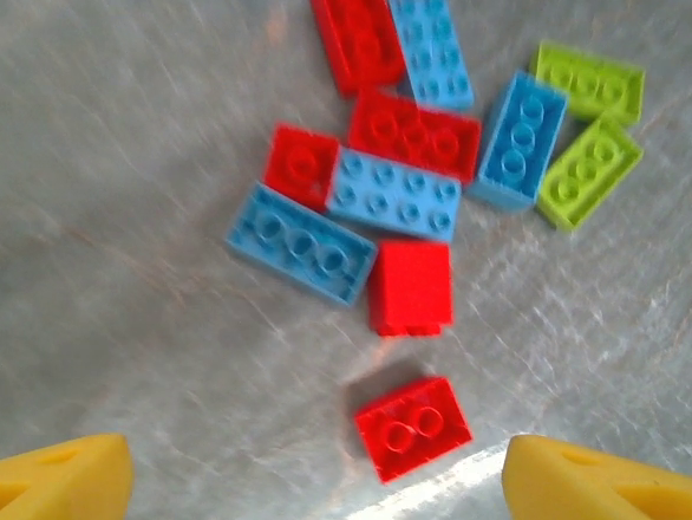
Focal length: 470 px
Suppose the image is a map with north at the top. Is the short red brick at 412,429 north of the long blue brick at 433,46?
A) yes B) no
B
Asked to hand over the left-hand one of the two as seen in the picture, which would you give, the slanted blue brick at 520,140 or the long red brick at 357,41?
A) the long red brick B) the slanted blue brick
A
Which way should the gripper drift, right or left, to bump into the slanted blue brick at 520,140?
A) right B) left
A
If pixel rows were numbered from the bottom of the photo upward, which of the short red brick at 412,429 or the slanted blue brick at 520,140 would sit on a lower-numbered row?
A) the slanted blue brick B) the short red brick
B
